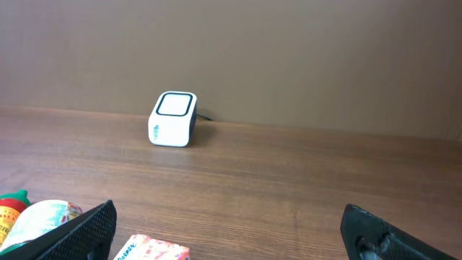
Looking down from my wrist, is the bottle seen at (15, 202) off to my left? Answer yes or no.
Yes
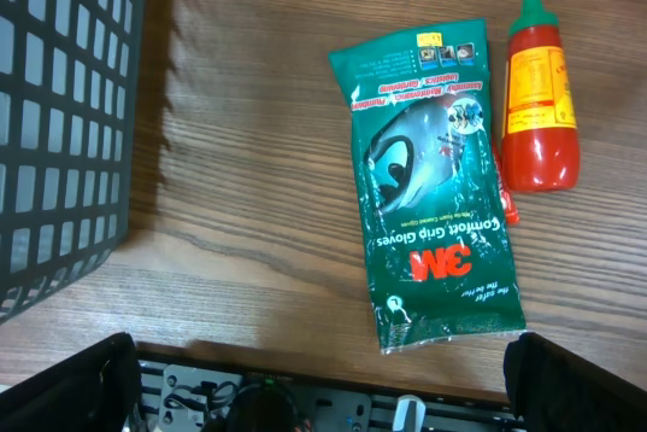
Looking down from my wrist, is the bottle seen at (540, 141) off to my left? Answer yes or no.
No
